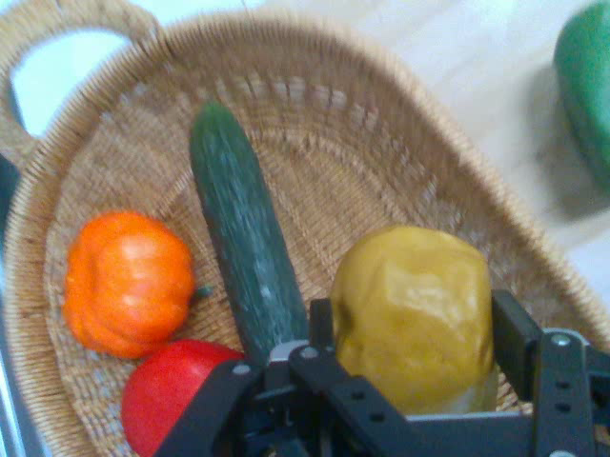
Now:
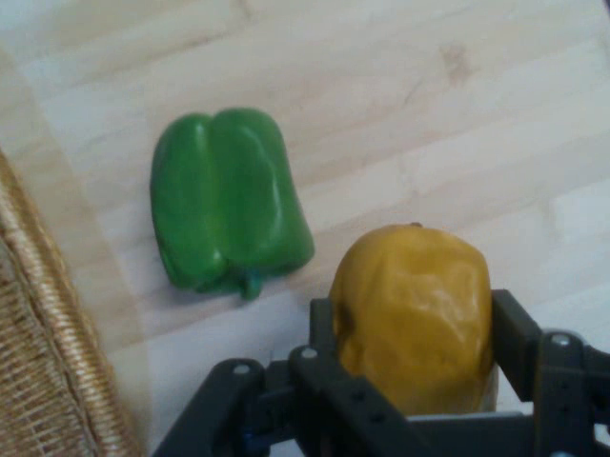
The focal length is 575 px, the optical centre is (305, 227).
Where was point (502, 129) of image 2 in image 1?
out of view
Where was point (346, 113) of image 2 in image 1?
out of view
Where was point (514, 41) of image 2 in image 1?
out of view
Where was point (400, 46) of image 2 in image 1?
out of view
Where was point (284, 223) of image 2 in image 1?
out of view
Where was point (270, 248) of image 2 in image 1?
out of view
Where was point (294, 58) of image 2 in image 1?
out of view
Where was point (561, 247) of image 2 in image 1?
out of view
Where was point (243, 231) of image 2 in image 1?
out of view
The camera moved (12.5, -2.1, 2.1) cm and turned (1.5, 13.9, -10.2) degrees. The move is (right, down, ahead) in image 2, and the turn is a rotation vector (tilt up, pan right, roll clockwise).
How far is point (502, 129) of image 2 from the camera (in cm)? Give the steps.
In image 1: out of view, so can't triangulate
Depth ≈ 29.0 cm
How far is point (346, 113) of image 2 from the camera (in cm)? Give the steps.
In image 1: out of view, so can't triangulate
Depth ≈ 29.5 cm
